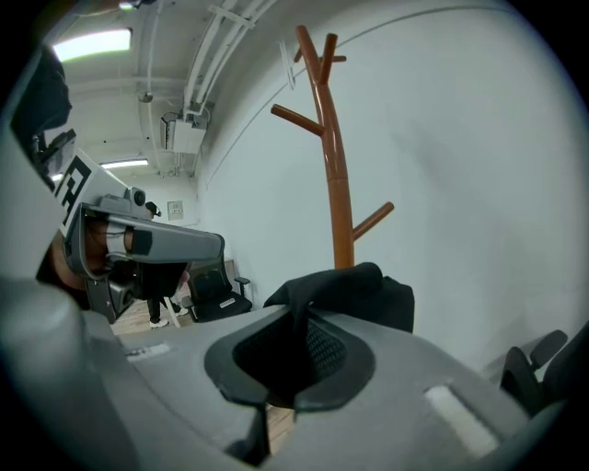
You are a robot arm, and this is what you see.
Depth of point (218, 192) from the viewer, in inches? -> 73.0
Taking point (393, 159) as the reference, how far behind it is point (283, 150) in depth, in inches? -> 15.0
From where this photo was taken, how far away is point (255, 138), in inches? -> 38.7
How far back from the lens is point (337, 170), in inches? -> 7.3
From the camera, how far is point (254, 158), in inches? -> 40.4
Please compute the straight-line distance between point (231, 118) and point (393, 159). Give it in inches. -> 72.3
